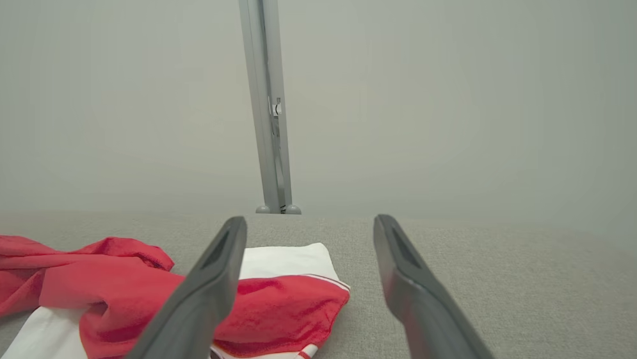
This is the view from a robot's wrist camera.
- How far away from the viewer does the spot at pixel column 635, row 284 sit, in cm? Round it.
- around 32 centimeters
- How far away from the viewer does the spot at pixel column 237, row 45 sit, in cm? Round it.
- around 66 centimeters
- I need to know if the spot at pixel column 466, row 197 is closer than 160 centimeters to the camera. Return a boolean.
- true
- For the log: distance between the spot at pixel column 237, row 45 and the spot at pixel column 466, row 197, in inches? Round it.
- around 23 inches
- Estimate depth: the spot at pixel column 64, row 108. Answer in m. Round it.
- around 0.76 meters
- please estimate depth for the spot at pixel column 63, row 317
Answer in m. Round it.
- around 0.26 meters
